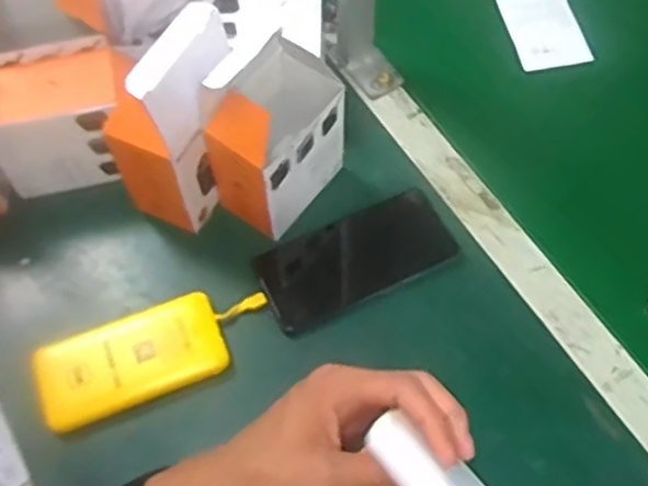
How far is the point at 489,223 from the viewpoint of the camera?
62.5 centimetres

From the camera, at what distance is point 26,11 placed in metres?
0.624

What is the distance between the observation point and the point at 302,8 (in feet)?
2.112

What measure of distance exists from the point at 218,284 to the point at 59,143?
0.549 feet

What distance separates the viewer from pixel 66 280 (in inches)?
23.33

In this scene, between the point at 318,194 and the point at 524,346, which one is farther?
the point at 318,194

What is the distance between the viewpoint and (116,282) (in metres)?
0.592

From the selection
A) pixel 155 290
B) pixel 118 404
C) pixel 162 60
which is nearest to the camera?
pixel 162 60

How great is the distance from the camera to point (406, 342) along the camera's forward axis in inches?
22.46

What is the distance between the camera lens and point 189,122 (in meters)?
0.525

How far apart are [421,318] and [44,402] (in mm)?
289

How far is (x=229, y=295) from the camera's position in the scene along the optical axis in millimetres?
585

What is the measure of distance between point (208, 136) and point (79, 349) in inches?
7.41

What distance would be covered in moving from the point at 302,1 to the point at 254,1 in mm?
42

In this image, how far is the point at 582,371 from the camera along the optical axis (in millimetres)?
566

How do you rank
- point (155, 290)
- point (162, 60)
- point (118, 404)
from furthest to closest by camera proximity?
point (155, 290) > point (118, 404) > point (162, 60)

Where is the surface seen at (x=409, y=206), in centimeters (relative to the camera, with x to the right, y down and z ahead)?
(7.2, -3.0, 61.8)

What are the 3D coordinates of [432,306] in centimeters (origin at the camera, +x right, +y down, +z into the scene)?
(8.6, 5.0, 58.1)

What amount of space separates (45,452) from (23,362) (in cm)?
7.4

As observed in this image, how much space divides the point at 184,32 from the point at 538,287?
337 millimetres

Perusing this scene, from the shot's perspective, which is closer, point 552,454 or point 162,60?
point 162,60

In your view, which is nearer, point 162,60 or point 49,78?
point 162,60

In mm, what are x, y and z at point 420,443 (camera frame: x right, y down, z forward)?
(50, 103, 379)
